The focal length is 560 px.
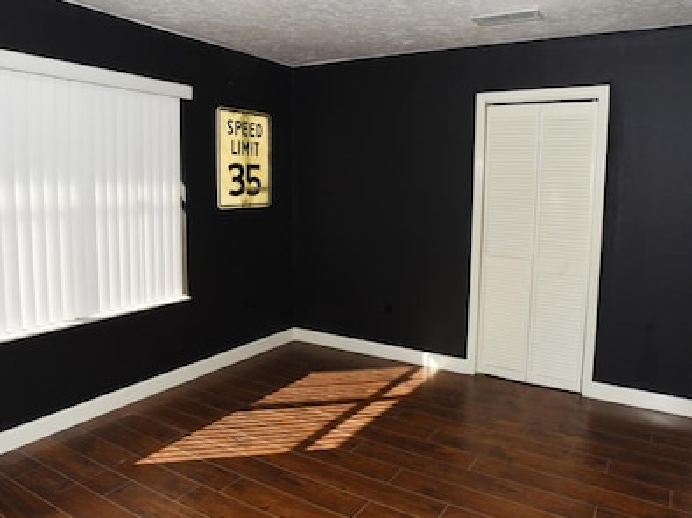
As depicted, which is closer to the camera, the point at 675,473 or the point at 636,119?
the point at 675,473

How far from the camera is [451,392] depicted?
4.10 meters

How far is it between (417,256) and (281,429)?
187 cm

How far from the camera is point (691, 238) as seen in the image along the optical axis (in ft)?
11.8

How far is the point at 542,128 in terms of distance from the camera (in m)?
4.03

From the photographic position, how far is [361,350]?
500cm

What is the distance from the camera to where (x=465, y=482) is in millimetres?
2898

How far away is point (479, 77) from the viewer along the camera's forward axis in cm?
420

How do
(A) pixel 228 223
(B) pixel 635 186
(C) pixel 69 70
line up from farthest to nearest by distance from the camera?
(A) pixel 228 223 → (B) pixel 635 186 → (C) pixel 69 70

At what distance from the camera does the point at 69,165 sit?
329 centimetres

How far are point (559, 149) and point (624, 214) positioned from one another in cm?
63

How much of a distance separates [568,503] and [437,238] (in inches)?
89.6

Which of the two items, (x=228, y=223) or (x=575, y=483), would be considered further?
(x=228, y=223)

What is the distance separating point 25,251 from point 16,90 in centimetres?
88

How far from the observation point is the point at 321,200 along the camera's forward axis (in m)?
5.06

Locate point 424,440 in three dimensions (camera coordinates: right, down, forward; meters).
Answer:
(0.47, 1.06, 3.35)

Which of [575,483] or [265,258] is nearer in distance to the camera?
[575,483]

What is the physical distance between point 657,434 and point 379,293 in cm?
228

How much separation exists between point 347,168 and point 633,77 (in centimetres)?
229

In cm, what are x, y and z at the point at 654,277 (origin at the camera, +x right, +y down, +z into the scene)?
(206, 12, 374)

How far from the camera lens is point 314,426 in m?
3.53

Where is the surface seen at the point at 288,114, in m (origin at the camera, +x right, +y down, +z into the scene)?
(-0.52, -1.32, 5.06)

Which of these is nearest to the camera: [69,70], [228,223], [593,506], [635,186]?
[593,506]
